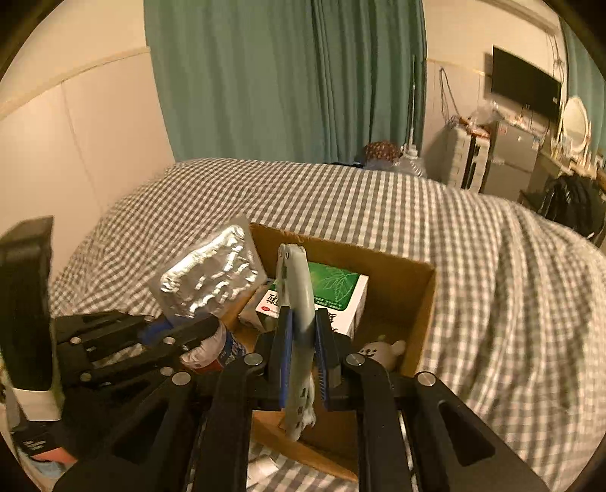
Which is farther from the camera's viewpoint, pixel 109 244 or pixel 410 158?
pixel 410 158

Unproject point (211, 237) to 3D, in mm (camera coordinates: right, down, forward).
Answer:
(-65, -11, 157)

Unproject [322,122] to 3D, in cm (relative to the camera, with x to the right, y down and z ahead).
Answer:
(18.5, -126.1, 199.1)

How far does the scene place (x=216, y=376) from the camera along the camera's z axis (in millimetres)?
75

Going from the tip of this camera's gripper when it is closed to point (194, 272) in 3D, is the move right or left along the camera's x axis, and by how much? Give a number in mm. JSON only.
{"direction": "left", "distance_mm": 75}

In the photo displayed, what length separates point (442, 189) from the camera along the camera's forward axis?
0.439 meters

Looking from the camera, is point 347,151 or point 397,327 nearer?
point 397,327

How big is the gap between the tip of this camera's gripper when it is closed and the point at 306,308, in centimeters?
1.9

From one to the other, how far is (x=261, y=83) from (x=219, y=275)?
4.368 feet

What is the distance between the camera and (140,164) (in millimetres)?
590

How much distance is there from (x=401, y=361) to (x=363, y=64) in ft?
7.211

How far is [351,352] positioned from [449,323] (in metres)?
0.230

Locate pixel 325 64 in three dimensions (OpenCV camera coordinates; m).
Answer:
(0.190, -1.646, 1.528)

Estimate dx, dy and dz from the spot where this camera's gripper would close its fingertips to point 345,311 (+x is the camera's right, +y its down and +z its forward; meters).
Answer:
(0.037, 0.016, 0.074)

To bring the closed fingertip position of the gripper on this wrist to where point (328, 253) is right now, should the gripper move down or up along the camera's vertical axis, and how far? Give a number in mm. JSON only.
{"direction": "up", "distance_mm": 37}

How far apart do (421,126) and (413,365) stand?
2.094 meters

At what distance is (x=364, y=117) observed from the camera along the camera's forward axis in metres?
1.826

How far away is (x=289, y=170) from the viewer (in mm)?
558

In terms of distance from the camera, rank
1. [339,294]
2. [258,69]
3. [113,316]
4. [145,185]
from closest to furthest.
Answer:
[113,316] → [339,294] → [145,185] → [258,69]

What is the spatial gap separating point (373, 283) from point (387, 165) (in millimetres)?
1737

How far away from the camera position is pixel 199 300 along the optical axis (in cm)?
15.1

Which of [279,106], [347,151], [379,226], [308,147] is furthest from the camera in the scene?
[347,151]

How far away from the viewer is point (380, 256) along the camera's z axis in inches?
8.35

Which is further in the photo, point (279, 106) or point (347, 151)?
point (347, 151)

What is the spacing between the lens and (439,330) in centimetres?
23.9

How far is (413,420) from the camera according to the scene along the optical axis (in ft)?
0.181

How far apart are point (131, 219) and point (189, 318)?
465 millimetres
